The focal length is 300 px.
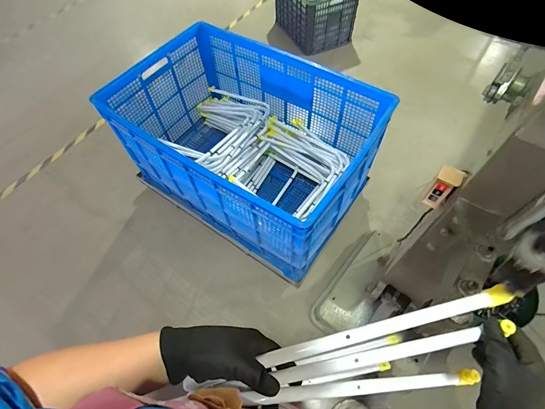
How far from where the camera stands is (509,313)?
576mm

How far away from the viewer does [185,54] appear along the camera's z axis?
4.585 feet

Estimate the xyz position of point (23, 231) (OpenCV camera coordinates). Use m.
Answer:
(-1.277, 0.136, 1.546)

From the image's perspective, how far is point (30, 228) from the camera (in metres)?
1.554

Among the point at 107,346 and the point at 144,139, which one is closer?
the point at 107,346

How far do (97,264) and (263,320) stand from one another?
93.8 cm

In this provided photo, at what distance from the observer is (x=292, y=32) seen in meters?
2.294

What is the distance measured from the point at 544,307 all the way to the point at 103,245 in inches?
86.48

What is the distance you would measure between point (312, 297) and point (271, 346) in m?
1.047

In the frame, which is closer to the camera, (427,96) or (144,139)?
(144,139)

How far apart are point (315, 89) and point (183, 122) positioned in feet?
2.472

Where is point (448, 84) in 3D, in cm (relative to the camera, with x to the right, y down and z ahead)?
(114.1, -77.9, 196.2)

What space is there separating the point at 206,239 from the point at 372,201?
902 mm

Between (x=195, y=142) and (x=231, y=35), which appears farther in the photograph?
(x=195, y=142)

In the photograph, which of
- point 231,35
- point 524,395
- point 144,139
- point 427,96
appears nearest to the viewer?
point 524,395

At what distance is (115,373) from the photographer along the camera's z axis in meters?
0.324

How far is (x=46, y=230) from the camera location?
5.100 ft

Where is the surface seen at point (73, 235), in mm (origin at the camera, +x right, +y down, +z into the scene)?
(-1056, 163, 1603)

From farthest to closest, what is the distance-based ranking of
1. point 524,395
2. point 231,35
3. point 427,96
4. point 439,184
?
point 427,96, point 231,35, point 439,184, point 524,395

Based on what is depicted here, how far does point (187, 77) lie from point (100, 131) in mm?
778

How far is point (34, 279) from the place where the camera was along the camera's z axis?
156.2cm

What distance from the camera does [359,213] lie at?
1538 millimetres

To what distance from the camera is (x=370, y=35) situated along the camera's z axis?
236.3 cm
